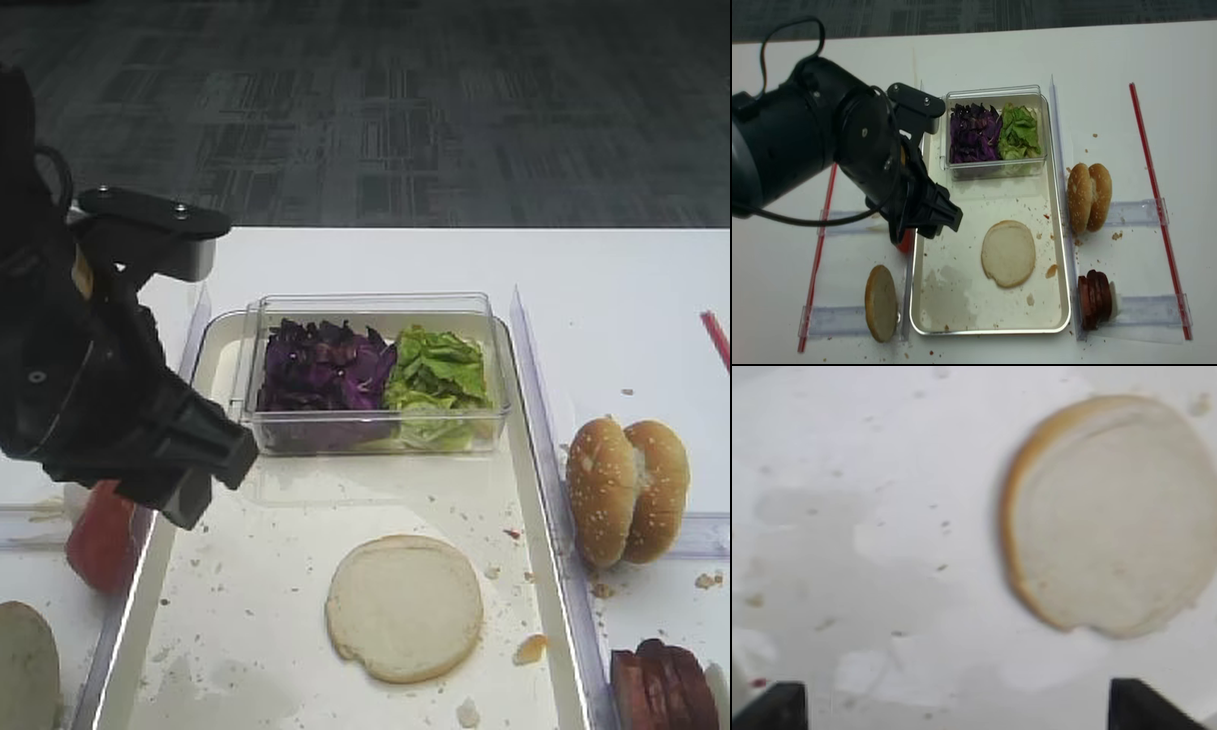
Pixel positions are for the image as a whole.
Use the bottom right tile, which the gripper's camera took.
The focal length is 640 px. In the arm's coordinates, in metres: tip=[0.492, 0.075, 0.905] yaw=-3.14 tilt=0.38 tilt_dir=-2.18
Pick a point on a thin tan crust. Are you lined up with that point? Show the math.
Thin tan crust: at (1007, 537)
Where the gripper would land: (883, 631)
Gap right in the image ≈ 0.047 m
Gap up in the image ≈ 0.035 m
Image right, in the arm's axes = (cos(yaw), sin(yaw)) = (cos(-3.14), sin(-3.14)) = (-1.000, -0.002)
Image up, in the arm's axes = (-sin(yaw), cos(yaw)) = (0.002, -1.000)
Move = gap right × image right + gap up × image up = 0.047 × (-1.000, -0.002) + 0.035 × (0.002, -1.000) = (-0.047, -0.035) m
New position = tip + move = (0.492, 0.075) + (-0.047, -0.035) = (0.445, 0.040) m
Length of the move = √((-0.047)² + (-0.035)²) = 0.059 m
Lined up (within 0.02 m)? 0.059 ≥ 0.02, so no
